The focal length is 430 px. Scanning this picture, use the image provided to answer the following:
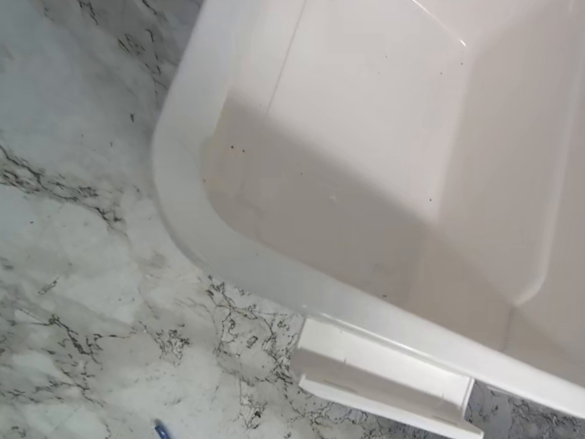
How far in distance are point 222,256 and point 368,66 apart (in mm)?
289

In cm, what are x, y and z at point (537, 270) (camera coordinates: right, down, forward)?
(15.5, 3.0, 25.6)

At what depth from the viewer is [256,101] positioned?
338mm

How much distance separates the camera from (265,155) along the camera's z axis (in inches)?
13.09

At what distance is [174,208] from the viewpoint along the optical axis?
13.3 cm

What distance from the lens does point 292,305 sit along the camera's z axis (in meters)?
0.139

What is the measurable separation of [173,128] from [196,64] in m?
0.021

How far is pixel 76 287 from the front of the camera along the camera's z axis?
0.898ft

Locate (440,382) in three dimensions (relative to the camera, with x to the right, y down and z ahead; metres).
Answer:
(0.070, 0.071, 0.188)

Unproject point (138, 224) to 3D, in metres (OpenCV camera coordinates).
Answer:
(-0.096, 0.006, 0.293)

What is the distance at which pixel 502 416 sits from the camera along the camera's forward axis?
1.208ft

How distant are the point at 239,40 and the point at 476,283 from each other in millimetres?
230

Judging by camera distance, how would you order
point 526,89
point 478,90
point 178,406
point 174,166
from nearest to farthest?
point 174,166, point 178,406, point 526,89, point 478,90

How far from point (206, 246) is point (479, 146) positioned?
11.75 inches

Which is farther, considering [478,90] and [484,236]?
[478,90]

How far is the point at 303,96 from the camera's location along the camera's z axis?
35.3cm

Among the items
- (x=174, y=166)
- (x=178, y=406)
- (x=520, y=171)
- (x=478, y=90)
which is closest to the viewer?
(x=174, y=166)

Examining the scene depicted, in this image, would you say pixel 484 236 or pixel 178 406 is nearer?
pixel 178 406

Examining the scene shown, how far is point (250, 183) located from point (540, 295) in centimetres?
20.6

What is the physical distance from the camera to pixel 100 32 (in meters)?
0.309

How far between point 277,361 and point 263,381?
0.053 feet

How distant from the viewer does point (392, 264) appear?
355 millimetres

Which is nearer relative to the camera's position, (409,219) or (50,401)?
(50,401)
